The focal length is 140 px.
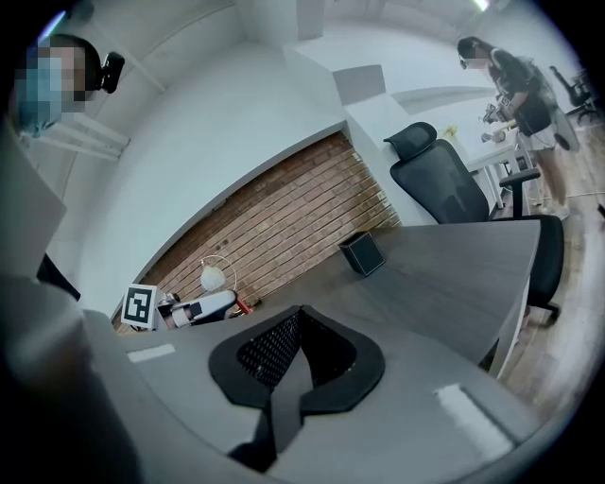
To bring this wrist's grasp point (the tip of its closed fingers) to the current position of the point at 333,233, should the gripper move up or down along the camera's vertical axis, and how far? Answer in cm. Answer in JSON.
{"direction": "up", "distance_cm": 7.5}

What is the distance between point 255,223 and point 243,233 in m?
0.103

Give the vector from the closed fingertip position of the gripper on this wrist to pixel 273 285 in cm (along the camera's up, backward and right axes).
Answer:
(-26.5, -77.3, -18.8)

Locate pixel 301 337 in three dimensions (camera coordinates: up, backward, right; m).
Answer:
(-0.080, -0.099, -0.002)

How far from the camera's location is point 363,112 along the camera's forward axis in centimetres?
65.6

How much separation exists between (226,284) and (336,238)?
79.6cm

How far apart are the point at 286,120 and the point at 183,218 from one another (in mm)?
879

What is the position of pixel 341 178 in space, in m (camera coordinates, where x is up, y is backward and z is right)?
(0.374, -0.862, 0.242)

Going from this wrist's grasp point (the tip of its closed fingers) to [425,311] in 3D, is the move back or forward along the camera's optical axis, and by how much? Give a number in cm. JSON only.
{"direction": "forward", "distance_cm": 7.2}

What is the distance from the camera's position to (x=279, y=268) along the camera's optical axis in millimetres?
878

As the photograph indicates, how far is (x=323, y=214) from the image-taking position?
86.9cm

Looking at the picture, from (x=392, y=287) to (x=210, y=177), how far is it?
100.5 centimetres

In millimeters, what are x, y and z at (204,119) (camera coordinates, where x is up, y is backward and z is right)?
(830, -717, -704)

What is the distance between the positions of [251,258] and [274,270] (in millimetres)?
166

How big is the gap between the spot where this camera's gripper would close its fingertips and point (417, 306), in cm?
24.1

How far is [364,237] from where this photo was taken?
0.415m

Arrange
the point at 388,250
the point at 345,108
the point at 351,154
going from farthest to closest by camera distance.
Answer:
the point at 351,154, the point at 345,108, the point at 388,250

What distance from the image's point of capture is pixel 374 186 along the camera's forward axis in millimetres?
859

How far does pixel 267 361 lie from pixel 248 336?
2.4 cm

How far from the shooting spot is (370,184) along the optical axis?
86.0 cm

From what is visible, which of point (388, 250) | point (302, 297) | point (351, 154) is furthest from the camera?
point (351, 154)

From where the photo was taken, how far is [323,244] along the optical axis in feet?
2.864

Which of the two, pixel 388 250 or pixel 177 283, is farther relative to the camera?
pixel 177 283

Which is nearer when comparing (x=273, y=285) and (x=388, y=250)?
(x=388, y=250)

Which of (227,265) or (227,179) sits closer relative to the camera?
(227,179)

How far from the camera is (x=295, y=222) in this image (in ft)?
2.862

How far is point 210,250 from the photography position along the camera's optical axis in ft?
2.889
